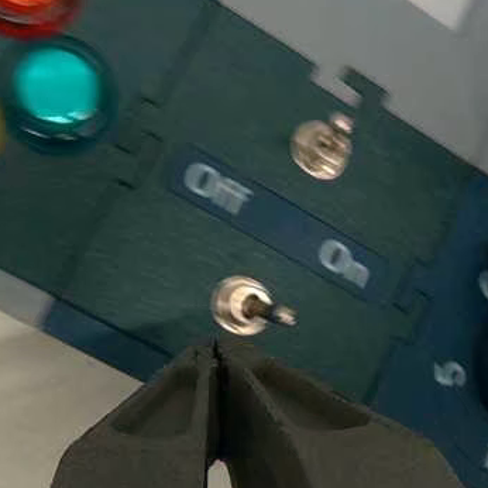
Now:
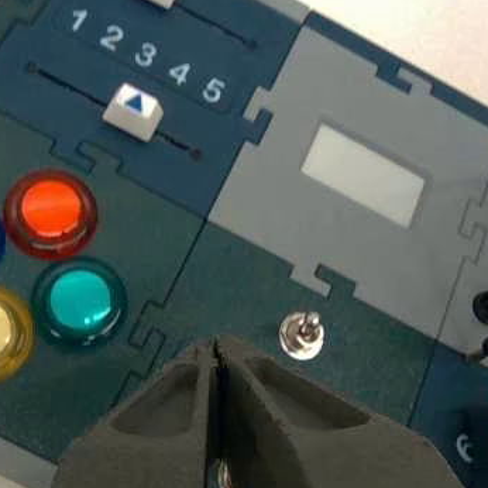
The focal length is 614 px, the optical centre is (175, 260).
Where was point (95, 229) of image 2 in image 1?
[77, 1]
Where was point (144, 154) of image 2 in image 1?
out of view
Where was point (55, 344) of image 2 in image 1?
[27, 142]
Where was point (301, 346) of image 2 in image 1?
[322, 161]
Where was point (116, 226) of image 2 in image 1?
[104, 1]
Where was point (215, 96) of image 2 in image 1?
out of view
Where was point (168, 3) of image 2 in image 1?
out of view
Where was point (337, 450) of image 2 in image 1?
on the gripper
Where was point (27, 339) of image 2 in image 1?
out of view
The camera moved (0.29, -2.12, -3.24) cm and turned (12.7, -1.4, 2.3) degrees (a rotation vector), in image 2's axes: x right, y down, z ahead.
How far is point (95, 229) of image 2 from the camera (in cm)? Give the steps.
In image 1: (77, 1)
Lens distortion: small
Corrected for the turn = (77, 1) rotated by (-12.7, 1.4, -2.3) degrees = (91, 154)
Disparity in y = 154 - 229 = -75 px
Pixels from centre = 154 - 260 = -106 px
Depth = (focal length * move down - pixels from centre * move ahead) / disparity = (614 * (-2.12) - (-106) * (-3.24)) / (-75) = (-1301.68 - 343.44) / (-75) = -1645.12 / (-75) = 21.9 cm
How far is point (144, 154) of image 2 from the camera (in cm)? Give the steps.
In image 1: out of view, so can't triangulate
Depth: about 23.0 cm
